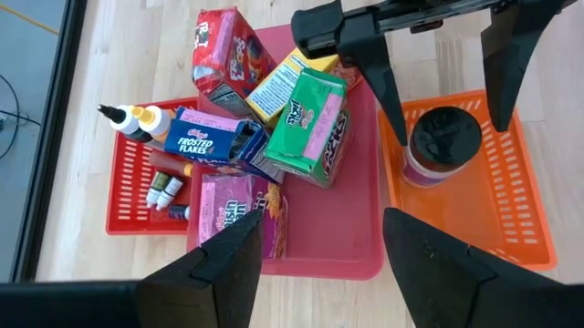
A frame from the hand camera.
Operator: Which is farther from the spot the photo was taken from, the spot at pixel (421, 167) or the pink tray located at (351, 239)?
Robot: the pink tray located at (351, 239)
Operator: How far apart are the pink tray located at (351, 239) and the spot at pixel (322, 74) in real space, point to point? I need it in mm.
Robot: 175 mm
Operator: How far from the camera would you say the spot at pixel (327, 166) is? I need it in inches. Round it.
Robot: 10 in
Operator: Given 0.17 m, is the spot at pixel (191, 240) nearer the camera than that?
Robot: no
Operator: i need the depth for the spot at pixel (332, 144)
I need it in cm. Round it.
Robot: 26 cm
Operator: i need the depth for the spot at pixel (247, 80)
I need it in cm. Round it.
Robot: 29 cm
